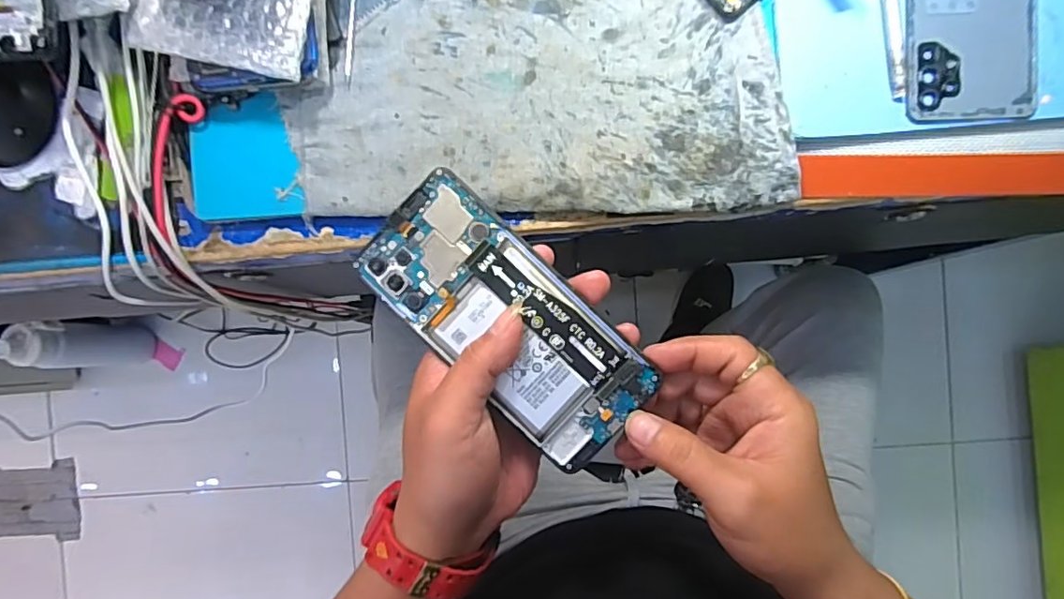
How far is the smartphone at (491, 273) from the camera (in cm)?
28.0
